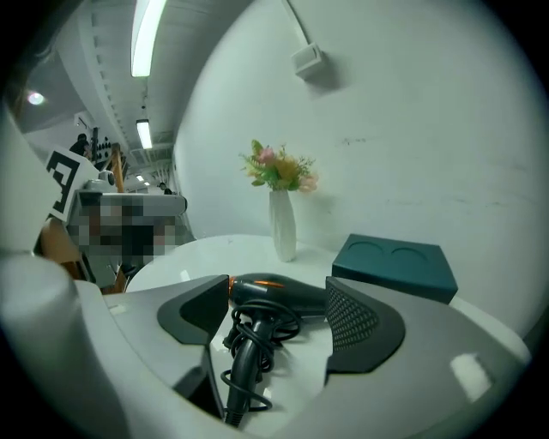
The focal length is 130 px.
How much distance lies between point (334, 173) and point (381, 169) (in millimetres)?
121

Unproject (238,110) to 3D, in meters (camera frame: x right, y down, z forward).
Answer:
(-0.186, -0.531, 0.528)

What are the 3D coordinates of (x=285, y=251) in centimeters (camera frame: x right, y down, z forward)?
(2.8, 10.1, 36.1)

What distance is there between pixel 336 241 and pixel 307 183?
207 millimetres

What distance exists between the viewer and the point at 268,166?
0.936 feet

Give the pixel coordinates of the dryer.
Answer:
(274,296)

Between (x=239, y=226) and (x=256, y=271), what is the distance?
524 mm

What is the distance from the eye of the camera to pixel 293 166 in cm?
31.5

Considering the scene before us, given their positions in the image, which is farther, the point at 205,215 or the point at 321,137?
the point at 205,215

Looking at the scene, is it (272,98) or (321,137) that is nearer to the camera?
(321,137)

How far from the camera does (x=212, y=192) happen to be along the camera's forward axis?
106.7 centimetres

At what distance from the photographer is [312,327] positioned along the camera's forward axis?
6.77 inches

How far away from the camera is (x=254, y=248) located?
0.491 m

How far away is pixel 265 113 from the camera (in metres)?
0.424

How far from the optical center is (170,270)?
40.2cm

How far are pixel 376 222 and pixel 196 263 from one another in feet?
2.001

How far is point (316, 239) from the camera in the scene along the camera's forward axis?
0.432m

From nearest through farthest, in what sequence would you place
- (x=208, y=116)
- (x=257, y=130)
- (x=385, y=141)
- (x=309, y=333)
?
(x=309, y=333)
(x=385, y=141)
(x=257, y=130)
(x=208, y=116)
